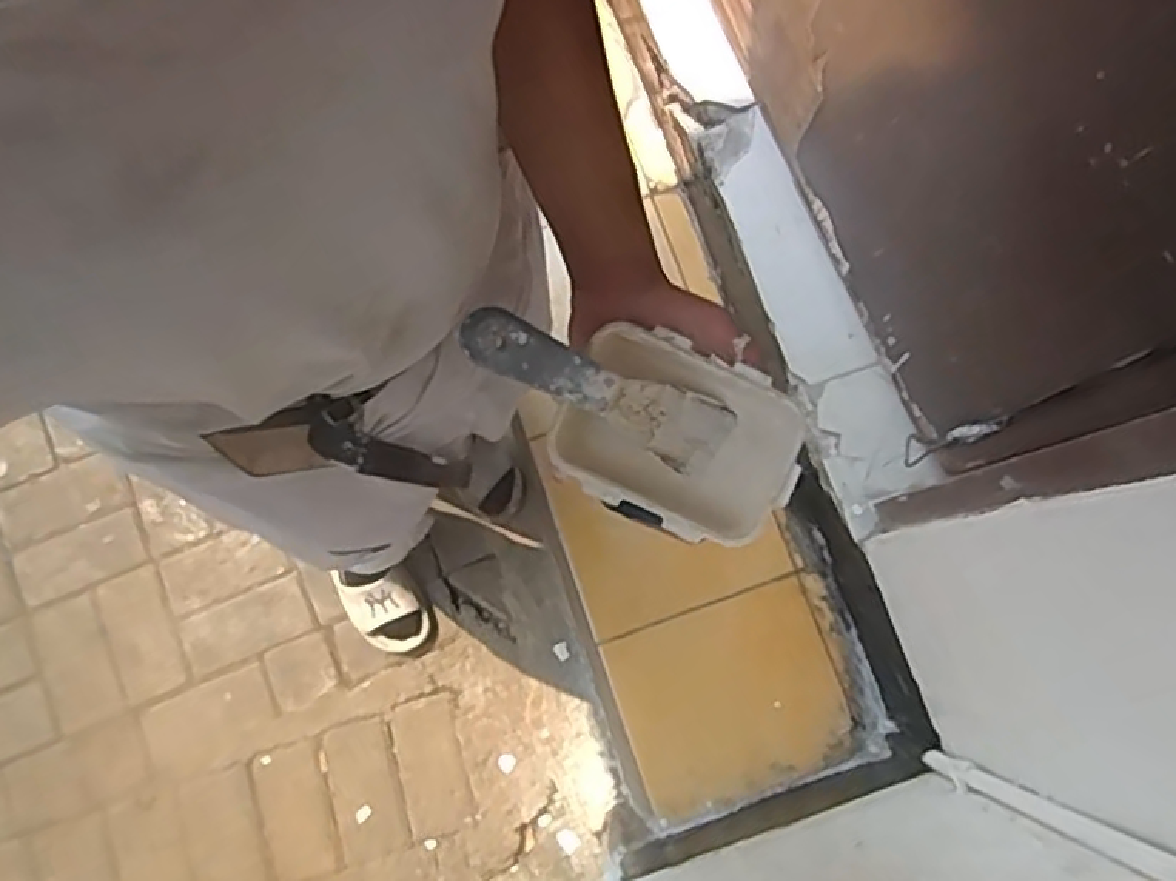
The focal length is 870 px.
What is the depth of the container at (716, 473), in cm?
52.2
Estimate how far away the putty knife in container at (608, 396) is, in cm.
50.5
